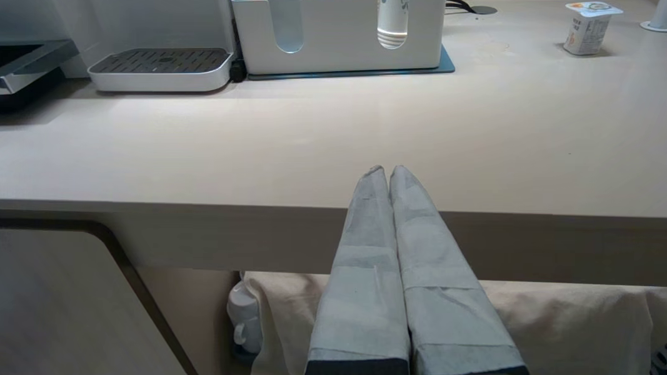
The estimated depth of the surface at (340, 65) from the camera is 0.590 m.
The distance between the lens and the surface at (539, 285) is 0.645 m.
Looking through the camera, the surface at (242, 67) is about 0.599 m away.
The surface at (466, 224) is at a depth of 0.361 m.
